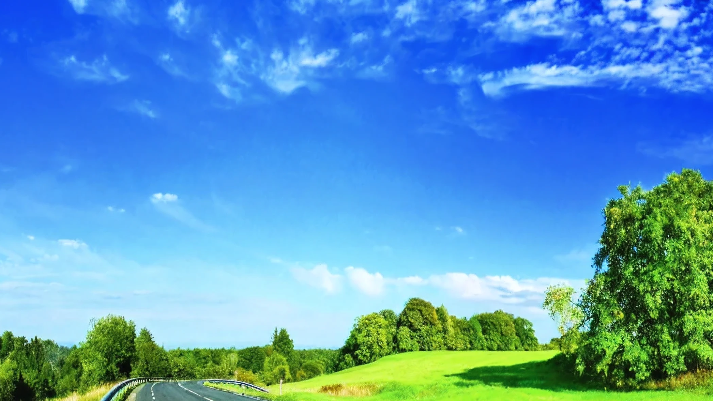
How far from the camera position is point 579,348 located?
1247 inches

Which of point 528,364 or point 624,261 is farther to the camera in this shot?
point 528,364

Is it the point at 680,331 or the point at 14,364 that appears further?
the point at 14,364

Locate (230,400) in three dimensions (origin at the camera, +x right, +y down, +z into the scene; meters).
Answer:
(-9.41, 15.23, 41.85)

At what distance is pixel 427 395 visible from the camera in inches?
1509

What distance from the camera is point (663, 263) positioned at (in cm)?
3042

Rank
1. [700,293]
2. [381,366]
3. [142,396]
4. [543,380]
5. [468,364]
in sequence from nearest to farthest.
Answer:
[700,293]
[543,380]
[142,396]
[468,364]
[381,366]

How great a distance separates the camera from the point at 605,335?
99.1 ft

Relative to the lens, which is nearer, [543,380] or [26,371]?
[543,380]

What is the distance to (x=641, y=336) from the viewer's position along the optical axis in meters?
30.9

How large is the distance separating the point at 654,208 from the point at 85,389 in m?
63.4

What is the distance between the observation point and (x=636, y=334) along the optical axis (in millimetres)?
30840

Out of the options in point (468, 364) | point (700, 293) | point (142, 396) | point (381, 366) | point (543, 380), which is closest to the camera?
point (700, 293)

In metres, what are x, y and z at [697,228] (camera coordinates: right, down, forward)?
(20.87, 1.73, 31.19)

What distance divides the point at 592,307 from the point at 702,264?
6.97 meters

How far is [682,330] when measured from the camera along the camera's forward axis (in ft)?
94.3

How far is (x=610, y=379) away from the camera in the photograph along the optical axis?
108 feet

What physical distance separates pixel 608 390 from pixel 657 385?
2.81 metres

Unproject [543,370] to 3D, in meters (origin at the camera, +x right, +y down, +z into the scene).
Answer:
(15.76, 14.34, 43.74)

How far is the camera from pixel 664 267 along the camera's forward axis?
3016cm

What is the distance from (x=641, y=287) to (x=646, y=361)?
13.9 feet

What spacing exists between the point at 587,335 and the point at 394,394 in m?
16.2

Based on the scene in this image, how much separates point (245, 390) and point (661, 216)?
157 ft
